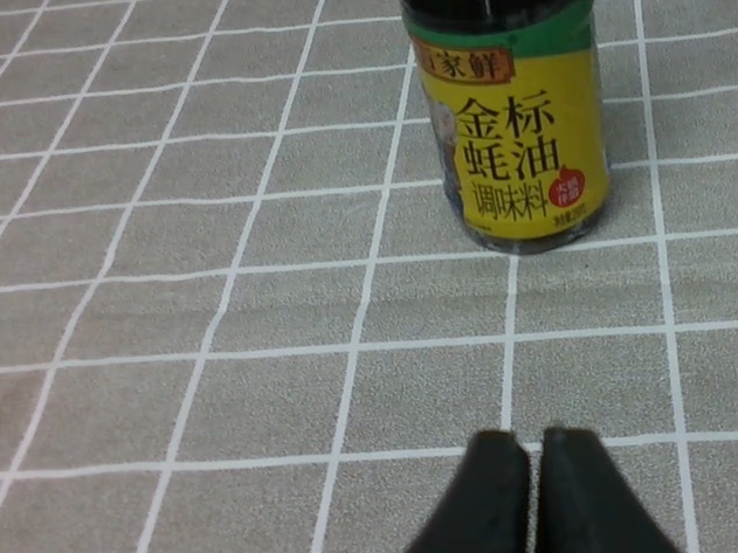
| distance from camera to point (505, 170) | 0.317 m |
| spatial distance point (441, 55) to the squat bottle @ (504, 43) | 0.020 m |
| nearer to lens (point (551, 313) / point (304, 85)) | point (551, 313) |
| dist point (551, 313) to point (304, 85) | 0.172 m |
| nearer the camera, the squat bottle @ (504, 43) or point (74, 271) | the squat bottle @ (504, 43) |
| distance point (74, 271) to point (74, 443) | 0.079 m |
